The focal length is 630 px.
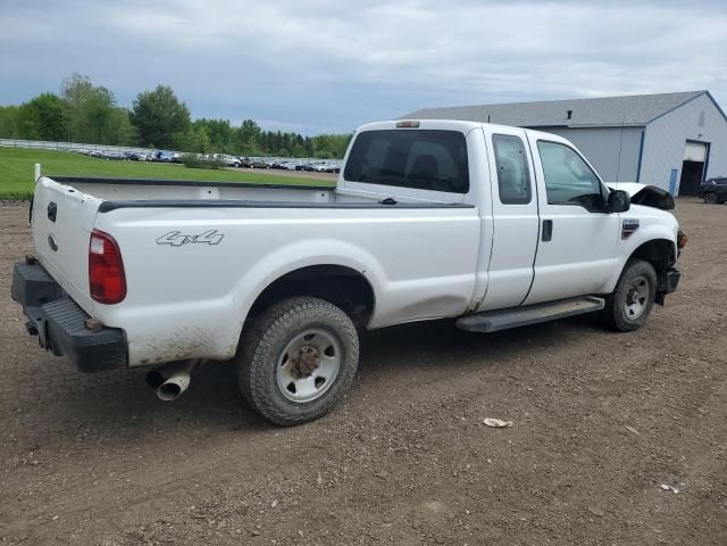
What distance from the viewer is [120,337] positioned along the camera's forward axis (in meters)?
3.36

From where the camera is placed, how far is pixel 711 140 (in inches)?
1612

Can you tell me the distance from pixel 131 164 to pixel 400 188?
4101 centimetres

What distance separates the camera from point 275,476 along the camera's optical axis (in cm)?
357

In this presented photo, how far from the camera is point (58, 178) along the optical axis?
4.82 m

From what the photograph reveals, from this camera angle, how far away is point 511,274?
5.20m

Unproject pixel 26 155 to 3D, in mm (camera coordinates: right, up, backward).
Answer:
(-25342, 8846, -47344)

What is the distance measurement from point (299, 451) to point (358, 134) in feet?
11.1

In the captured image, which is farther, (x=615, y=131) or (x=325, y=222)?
(x=615, y=131)

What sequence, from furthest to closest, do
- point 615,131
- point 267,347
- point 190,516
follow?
point 615,131
point 267,347
point 190,516

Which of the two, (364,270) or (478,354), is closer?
(364,270)

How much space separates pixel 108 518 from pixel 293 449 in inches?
45.0

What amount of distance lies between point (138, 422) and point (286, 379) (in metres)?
1.02

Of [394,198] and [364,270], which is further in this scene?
[394,198]

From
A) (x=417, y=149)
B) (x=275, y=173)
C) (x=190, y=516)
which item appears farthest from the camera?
(x=275, y=173)

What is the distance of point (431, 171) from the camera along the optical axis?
5.36m

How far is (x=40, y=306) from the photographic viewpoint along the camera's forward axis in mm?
4141

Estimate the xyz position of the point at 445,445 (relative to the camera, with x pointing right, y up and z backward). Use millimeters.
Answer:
(528, -1104, -4035)

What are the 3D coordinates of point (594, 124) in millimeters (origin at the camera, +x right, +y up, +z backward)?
(14087, 9034, -38344)

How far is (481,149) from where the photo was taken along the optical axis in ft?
16.5

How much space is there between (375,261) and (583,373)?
2374mm

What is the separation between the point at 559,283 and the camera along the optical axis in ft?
18.7

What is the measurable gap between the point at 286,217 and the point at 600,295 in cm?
401
